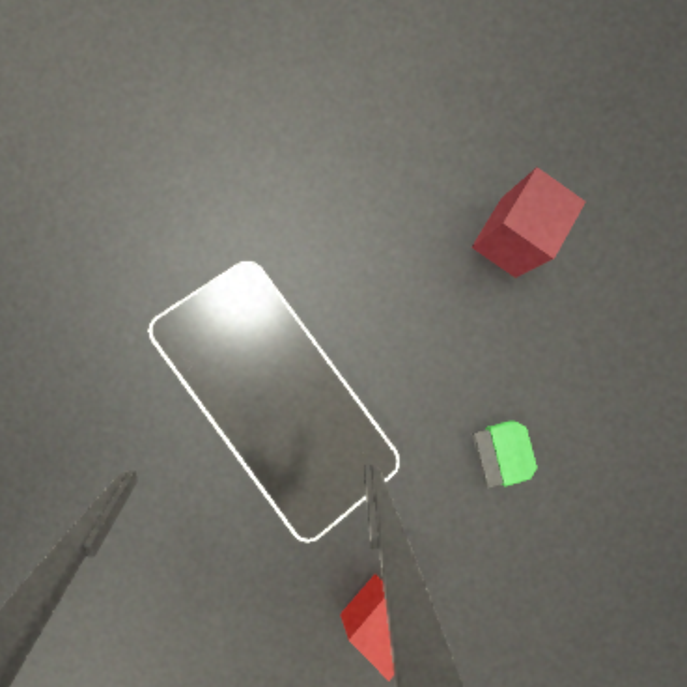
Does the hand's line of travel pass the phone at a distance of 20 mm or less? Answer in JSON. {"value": false}
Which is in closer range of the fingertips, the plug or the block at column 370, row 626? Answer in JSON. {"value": "block"}
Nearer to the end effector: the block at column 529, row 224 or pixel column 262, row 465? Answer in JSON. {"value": "pixel column 262, row 465"}
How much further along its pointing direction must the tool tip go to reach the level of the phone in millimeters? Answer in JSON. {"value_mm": 114}
